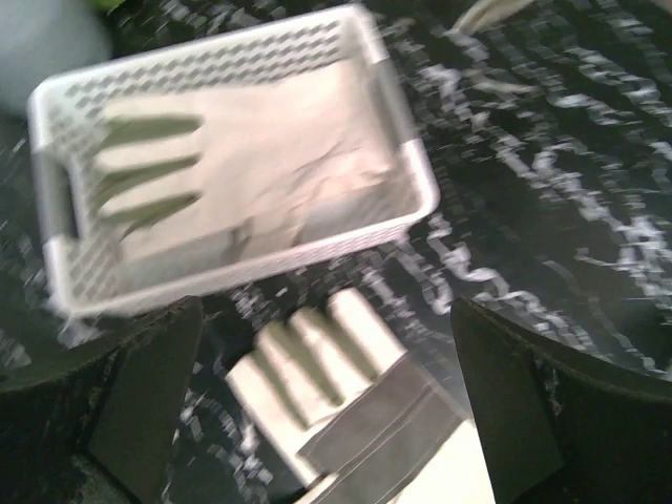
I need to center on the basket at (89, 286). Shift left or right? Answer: left
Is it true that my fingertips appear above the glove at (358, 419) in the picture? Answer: yes
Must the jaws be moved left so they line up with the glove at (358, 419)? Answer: no
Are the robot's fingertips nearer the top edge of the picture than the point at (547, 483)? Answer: yes
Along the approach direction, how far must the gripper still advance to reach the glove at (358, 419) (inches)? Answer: 1.6 in
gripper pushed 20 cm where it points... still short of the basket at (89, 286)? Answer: no
